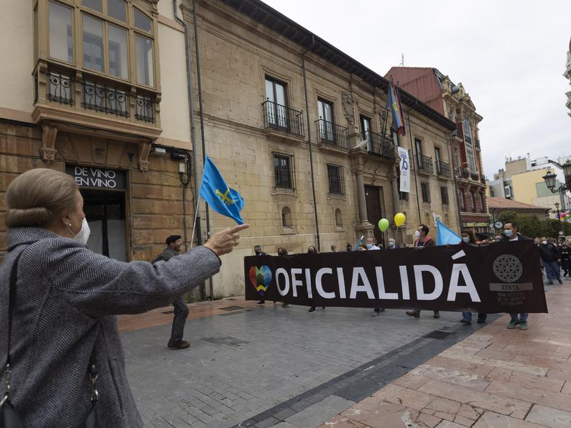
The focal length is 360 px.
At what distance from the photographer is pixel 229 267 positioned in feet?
40.4

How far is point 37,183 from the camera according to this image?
4.61 ft

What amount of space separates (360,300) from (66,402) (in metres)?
7.03

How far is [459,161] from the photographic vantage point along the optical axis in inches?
1222

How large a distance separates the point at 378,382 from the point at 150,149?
9136 mm

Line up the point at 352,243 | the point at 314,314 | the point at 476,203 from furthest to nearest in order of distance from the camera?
the point at 476,203 > the point at 352,243 > the point at 314,314

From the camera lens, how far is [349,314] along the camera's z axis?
26.9ft

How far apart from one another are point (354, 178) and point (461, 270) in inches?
488

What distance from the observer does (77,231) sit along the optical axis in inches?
62.7

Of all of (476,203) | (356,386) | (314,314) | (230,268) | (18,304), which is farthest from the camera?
(476,203)

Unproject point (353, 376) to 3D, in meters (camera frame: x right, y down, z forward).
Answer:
(0.82, 1.96, 4.32)

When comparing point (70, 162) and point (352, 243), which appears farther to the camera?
point (352, 243)

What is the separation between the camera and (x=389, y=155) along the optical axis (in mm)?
20928

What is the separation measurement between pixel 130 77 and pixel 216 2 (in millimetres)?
5238

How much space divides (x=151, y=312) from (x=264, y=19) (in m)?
12.0

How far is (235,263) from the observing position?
12535mm

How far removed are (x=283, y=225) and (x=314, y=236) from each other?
1.61 metres

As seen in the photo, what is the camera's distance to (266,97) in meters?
14.9

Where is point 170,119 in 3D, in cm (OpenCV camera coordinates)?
(-366, -301, 1149)

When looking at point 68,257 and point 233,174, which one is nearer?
point 68,257

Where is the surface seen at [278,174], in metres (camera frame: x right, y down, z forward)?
(-0.27, -1.67, 14.97)

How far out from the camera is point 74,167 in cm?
946
